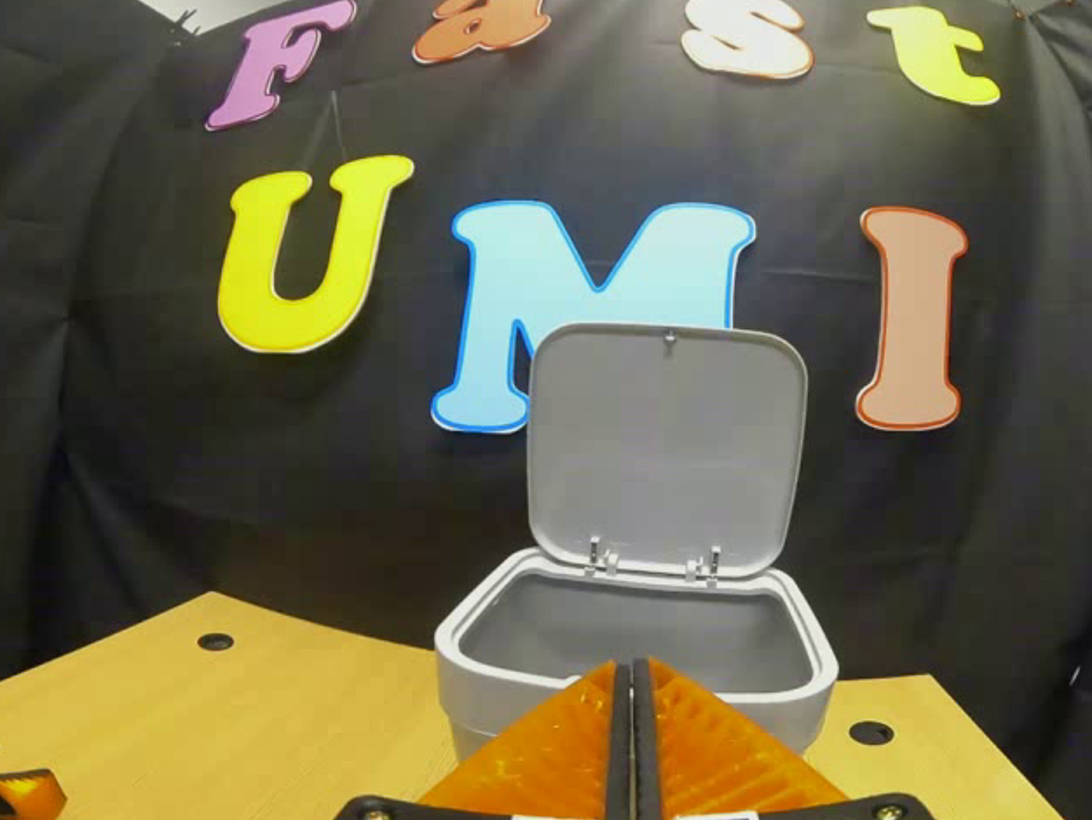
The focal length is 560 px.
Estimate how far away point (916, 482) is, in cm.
59.9
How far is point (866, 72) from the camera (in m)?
0.56
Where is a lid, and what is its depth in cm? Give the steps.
Pixel: (663, 400)
Edge pixels: (528, 441), (800, 457)
Apparent span = √((800 − 528)² + (457 − 441)²) = 272 px
True span ≈ 18.7 cm
Distance from the camera = focal length × true span / apparent span = 560 × 18.7 / 272 = 38.5 cm
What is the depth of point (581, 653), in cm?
40.2
